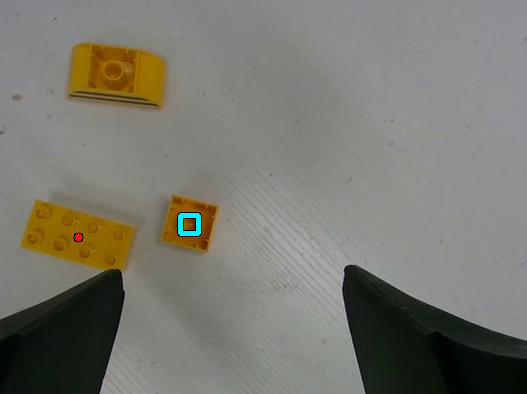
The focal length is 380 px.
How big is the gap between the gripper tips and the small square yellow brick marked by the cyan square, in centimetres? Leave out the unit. 11.0
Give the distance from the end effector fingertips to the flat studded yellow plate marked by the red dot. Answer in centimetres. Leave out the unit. 13.6
